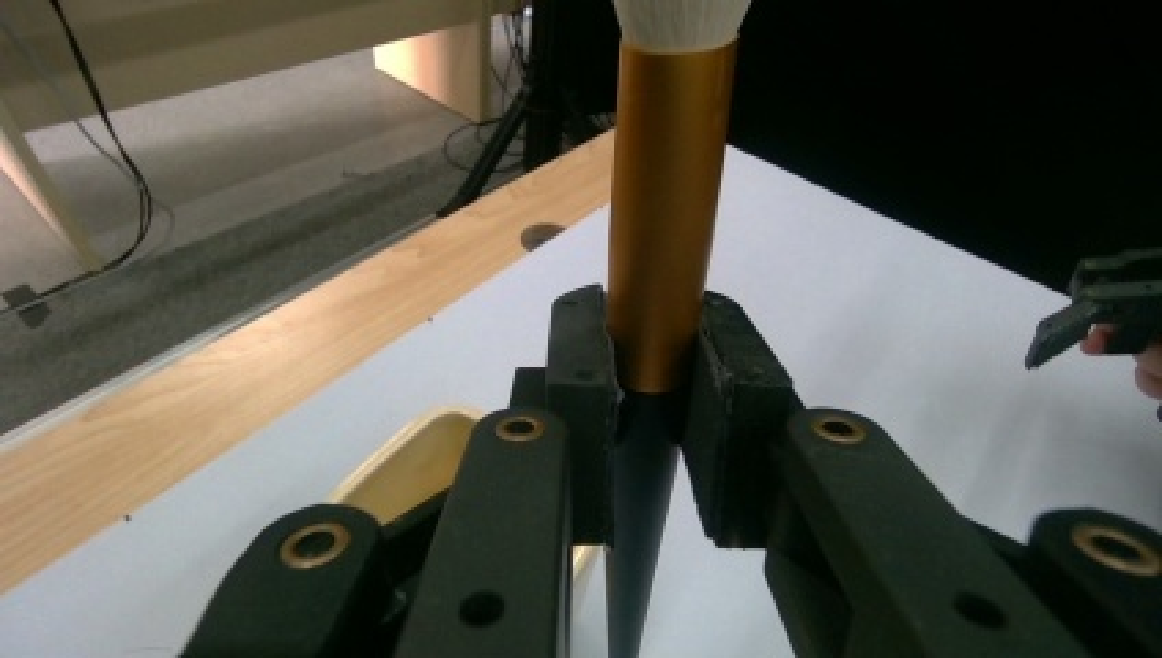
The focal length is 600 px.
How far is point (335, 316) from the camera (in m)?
0.435
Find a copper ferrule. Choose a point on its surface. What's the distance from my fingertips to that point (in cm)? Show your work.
Where the fingertips would meet: pixel (631, 368), depth ≈ 11.4 cm
Copper ferrule: pixel (672, 83), depth ≈ 7.4 cm
Ahead = object depth - fingertip depth = 7.4 - 11.4 = -4.0 cm
Right of the fingertips ≈ 0.2 cm
Down from the fingertips ≈ -3.8 cm
Total distance = sqrt(ahead^2 + right^2 + down^2) = sqrt((-4.0)^2 + 0.2^2 + (-3.8)^2) = 5.5 cm
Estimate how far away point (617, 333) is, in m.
0.092
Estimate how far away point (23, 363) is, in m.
1.152
